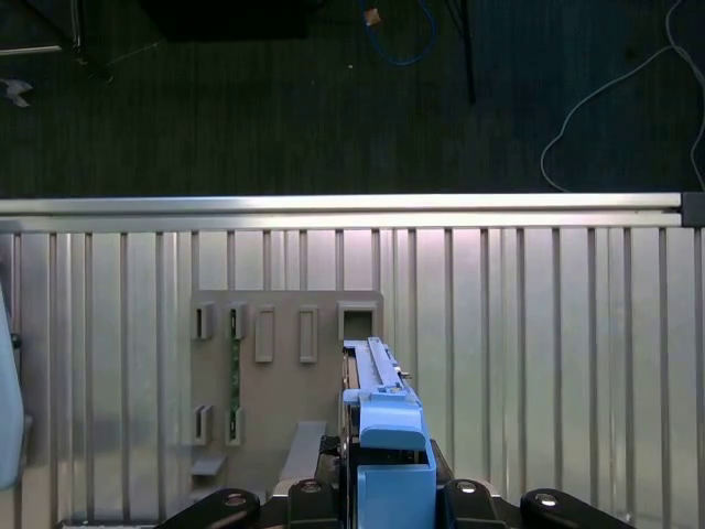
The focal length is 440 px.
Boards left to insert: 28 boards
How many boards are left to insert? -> 28 boards
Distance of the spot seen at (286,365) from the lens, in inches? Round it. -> Depth: 18 in.
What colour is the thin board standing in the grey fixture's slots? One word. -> Green
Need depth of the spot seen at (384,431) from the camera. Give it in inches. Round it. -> Its depth is about 4 in.
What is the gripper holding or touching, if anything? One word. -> Unclear
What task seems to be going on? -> A robot seems to be handling thin green boards at a slotted grey fixture.
